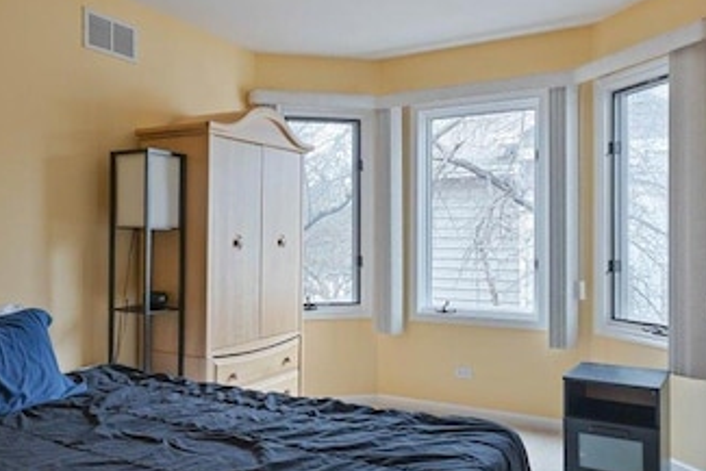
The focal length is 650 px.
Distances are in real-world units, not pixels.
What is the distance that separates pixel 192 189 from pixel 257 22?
130 cm

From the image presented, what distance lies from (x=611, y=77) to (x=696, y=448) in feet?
7.13

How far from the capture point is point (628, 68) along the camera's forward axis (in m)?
3.95

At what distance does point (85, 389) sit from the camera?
267 centimetres

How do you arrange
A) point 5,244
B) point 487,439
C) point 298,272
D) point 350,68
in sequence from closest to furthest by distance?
point 487,439
point 5,244
point 298,272
point 350,68

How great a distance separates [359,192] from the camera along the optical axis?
16.2 feet

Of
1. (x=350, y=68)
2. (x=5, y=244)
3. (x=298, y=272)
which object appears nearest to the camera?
(x=5, y=244)

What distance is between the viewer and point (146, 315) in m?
3.24

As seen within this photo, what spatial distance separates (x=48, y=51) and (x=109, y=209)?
84 centimetres

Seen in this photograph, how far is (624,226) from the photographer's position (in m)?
4.15

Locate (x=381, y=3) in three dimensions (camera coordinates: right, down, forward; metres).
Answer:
(0.15, -1.33, 3.84)

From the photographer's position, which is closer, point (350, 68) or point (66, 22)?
point (66, 22)

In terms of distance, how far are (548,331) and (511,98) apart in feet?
5.16

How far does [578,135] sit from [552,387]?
1.66 metres

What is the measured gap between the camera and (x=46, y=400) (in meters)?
2.47

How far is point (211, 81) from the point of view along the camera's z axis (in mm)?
4299

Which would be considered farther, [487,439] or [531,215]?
[531,215]

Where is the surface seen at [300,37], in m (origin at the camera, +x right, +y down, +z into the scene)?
(-0.37, -1.32, 4.43)

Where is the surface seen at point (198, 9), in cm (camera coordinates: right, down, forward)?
(-92, -133, 385)

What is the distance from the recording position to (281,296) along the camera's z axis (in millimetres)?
3958

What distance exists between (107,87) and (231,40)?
119cm

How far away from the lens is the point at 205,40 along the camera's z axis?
4.25 m

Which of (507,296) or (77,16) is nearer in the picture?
(77,16)
